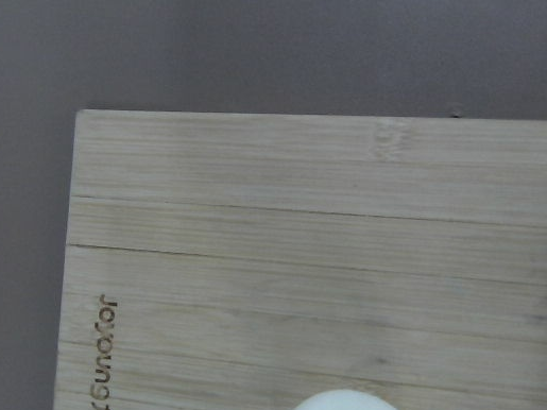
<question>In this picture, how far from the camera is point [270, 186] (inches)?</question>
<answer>It's roughly 8.5 inches from the lens.</answer>
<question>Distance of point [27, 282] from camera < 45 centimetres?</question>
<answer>yep</answer>
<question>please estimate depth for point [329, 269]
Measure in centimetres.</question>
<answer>That's 21.0 centimetres.</answer>
